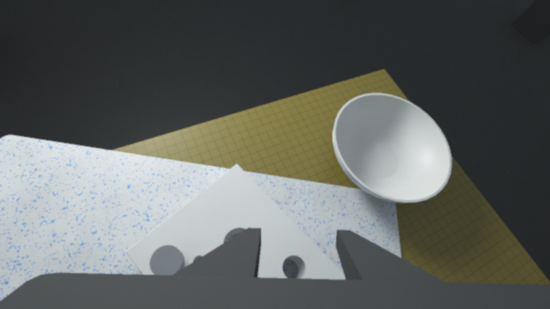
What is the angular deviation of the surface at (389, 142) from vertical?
about 84 degrees
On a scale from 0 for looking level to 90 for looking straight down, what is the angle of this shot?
about 62 degrees
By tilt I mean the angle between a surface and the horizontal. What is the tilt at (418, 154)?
about 41 degrees
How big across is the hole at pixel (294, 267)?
about 2.6 cm
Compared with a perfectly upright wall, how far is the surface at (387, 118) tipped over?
about 44 degrees
